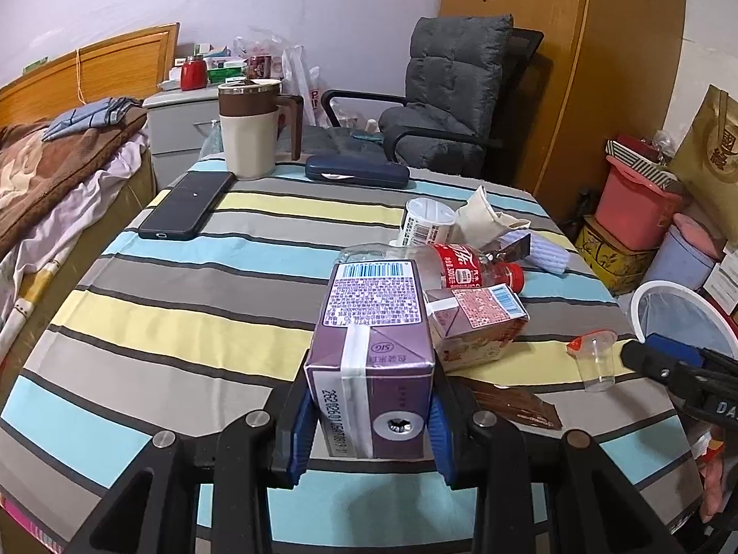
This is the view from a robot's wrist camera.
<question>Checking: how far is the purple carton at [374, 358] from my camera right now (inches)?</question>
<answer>3.5 inches</answer>
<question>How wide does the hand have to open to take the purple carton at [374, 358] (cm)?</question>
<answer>3.7 centimeters</answer>
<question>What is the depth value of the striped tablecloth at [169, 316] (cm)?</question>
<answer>21.2 centimeters</answer>
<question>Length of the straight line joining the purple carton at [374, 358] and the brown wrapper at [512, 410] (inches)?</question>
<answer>6.0 inches</answer>
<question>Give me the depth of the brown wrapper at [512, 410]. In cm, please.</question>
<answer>18.7 centimeters</answer>
